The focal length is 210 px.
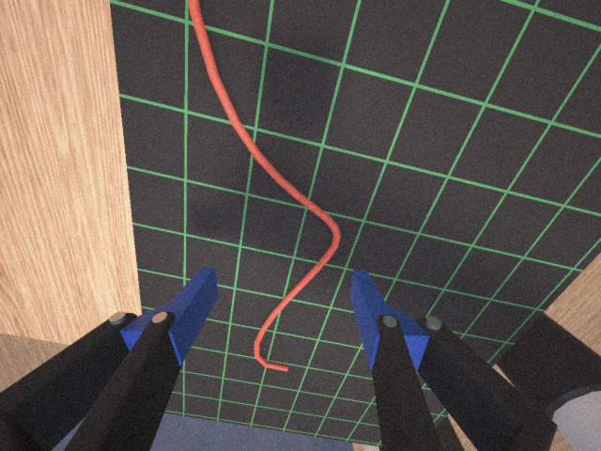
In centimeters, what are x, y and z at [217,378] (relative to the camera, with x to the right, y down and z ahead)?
(-9.4, 17.3, 24.0)

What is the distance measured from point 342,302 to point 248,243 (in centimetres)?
9.8

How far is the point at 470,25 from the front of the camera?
0.11 m

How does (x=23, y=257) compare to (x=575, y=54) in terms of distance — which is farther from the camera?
(x=23, y=257)

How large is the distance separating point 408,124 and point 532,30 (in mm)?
72

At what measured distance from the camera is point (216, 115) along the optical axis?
13.2 cm

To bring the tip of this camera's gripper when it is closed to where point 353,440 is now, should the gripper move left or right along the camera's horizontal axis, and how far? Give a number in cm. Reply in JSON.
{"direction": "right", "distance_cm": 8.0}

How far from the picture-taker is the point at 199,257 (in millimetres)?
175

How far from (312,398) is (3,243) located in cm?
33.3

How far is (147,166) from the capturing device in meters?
0.15

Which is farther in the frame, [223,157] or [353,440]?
[353,440]

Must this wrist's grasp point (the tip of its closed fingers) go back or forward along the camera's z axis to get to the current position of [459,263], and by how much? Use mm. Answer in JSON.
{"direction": "forward", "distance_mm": 60}

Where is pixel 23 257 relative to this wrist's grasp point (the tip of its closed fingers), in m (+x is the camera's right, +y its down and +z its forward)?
(-0.231, -0.002, 0.073)

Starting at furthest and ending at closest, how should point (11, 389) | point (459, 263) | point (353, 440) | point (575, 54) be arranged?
point (353, 440) → point (459, 263) → point (575, 54) → point (11, 389)

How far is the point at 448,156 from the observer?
13.8cm

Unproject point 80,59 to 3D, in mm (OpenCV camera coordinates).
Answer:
(-129, -97, 125)

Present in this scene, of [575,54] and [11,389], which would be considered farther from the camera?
[575,54]

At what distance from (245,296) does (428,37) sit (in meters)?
0.22

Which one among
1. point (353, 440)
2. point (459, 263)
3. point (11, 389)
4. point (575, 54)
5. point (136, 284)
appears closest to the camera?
point (11, 389)

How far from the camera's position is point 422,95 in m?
0.12

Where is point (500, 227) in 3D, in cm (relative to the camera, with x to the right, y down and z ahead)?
(14.8, 0.2, 15.7)

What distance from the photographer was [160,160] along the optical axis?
14.4cm

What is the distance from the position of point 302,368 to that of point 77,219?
24.7 centimetres

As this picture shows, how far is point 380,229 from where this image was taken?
0.16 m

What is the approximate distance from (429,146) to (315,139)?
0.241 feet

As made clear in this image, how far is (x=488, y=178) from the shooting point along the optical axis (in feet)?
0.47

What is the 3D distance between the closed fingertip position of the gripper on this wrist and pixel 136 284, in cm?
16.3
